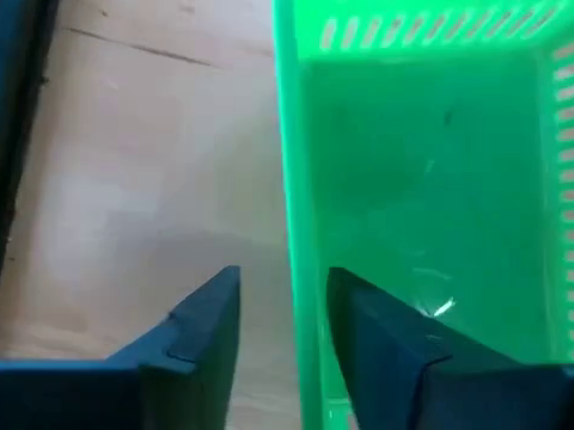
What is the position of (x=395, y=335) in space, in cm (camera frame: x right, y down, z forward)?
(1.9, 2.1, 6.9)

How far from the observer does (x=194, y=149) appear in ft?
0.45

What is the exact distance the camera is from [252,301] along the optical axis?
0.455 ft

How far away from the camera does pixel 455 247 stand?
14.5 cm

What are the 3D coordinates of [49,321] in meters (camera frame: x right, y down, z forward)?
(-0.086, 0.039, 0.132)

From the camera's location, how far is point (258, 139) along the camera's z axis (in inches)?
5.43

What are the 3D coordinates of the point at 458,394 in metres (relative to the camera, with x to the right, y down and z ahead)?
(0.023, 0.024, 0.053)

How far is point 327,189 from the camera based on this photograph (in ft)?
0.46

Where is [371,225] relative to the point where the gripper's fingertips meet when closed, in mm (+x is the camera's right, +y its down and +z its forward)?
(29, -16, 32)

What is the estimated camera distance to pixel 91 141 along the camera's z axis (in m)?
0.13

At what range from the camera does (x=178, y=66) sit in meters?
0.14

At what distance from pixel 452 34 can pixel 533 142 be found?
0.05 metres

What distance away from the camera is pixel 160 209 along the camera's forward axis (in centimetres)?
13.5

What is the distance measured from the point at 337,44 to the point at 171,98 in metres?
0.06

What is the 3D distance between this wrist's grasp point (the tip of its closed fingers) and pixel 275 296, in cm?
3.1

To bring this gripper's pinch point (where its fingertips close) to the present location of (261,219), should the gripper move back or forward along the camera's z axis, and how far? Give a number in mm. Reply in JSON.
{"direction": "forward", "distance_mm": 29}

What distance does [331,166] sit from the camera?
5.54 inches

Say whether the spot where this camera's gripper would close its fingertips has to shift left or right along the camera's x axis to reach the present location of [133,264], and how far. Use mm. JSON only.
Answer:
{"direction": "left", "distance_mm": 56}

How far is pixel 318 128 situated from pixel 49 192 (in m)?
0.10

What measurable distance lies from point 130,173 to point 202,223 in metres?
0.03

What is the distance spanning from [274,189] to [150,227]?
0.152 feet

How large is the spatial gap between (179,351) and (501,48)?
0.15 m
